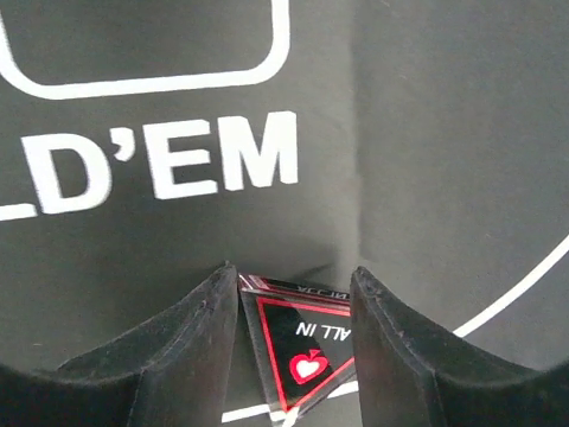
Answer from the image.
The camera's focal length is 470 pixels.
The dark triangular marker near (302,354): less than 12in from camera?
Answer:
Yes
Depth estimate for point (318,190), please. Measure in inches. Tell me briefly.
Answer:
5.8in, roughly.
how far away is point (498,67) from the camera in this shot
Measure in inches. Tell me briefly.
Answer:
Depth: 5.7in.
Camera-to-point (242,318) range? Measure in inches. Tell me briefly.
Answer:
I'd say 6.4in.
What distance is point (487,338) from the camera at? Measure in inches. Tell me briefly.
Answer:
It's 7.8in away.
